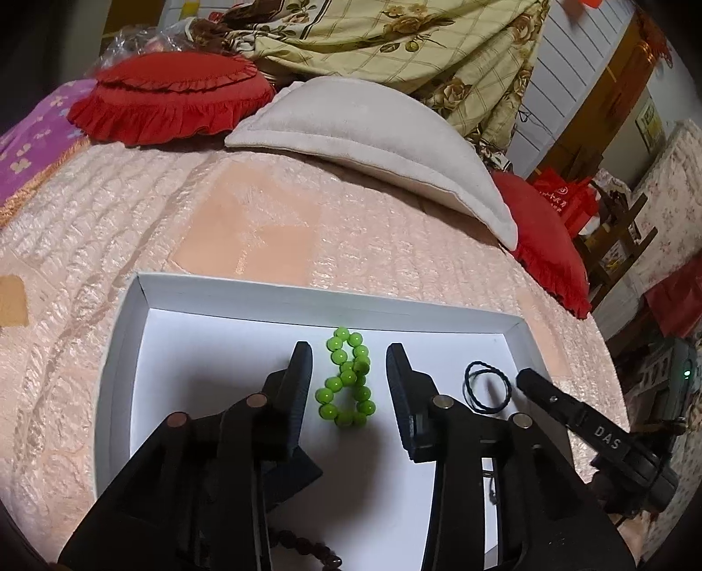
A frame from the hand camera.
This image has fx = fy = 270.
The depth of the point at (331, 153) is 28 centimeters.
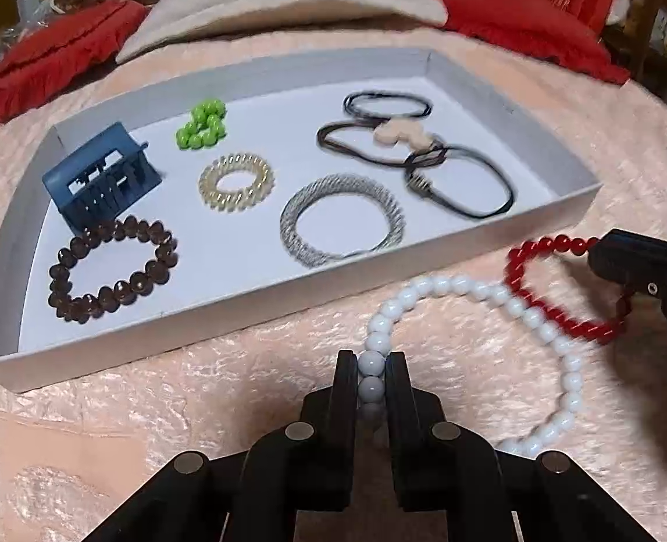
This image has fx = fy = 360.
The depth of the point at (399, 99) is 26 centimeters.
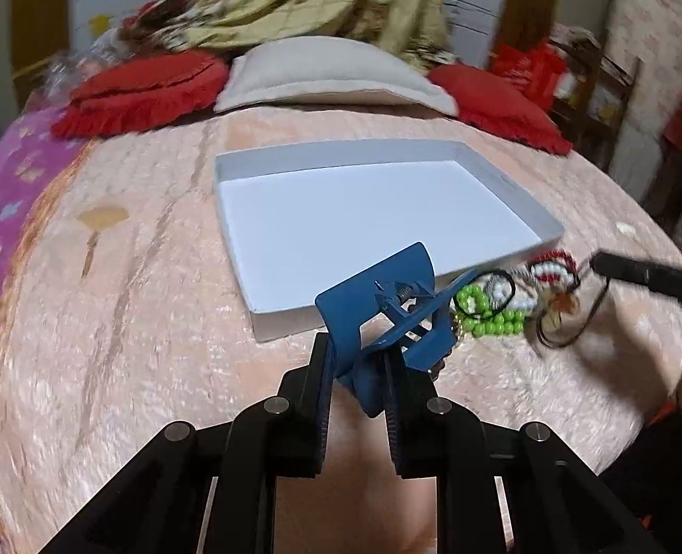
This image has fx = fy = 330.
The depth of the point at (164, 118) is 40 centimeters.
